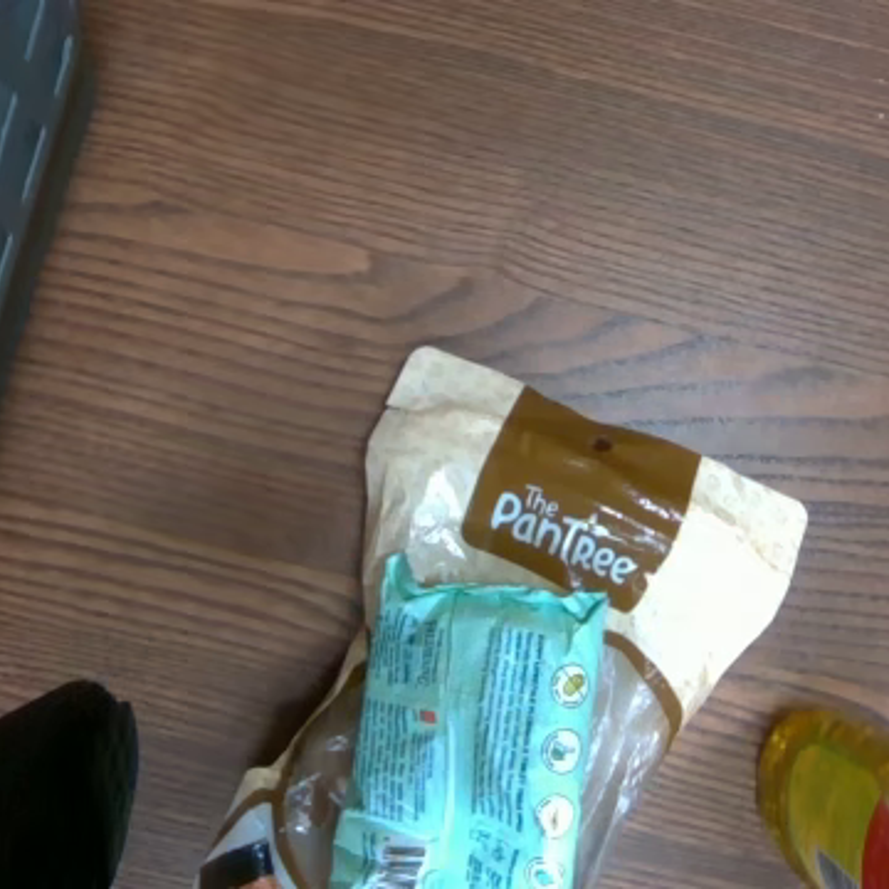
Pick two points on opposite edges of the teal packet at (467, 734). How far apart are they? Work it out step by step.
Real size ≈ 7.0 cm
Opposite edges: (362, 720), (587, 751)
Apparent size = √((587 - 362)² + (751 - 720)²) = 227 px
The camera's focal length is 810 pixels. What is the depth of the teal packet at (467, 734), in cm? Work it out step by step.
Distance from the camera = focal length × real size / apparent size = 810 × 7.0 / 227 = 25.0 cm
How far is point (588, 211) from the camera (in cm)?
31.4
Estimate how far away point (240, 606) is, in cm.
29.6
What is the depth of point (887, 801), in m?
0.230
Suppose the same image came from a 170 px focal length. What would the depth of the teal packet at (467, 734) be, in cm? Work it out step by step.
Distance from the camera = focal length × real size / apparent size = 170 × 7.0 / 227 = 5.2 cm
